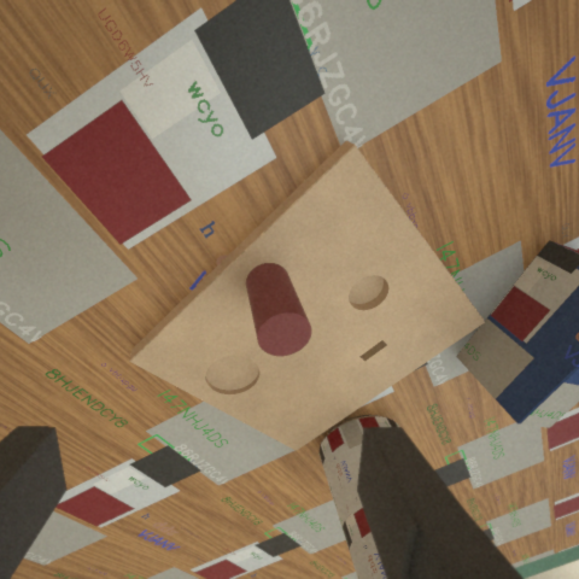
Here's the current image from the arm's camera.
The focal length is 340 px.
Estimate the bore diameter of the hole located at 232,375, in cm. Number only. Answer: 3.2
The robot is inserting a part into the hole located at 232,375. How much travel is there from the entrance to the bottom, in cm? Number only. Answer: 0.3
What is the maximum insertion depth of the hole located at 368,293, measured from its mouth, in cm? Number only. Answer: 0.6
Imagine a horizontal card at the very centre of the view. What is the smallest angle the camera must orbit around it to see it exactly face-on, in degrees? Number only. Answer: 35
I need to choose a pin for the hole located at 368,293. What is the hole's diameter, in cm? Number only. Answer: 2.2
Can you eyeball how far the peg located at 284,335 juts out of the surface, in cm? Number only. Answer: 4.1
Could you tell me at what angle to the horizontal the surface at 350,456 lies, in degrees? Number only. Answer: 90
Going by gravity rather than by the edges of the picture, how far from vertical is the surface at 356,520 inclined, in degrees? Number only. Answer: 0
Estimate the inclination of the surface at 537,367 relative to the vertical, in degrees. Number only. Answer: 0
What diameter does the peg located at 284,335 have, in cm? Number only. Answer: 2.2
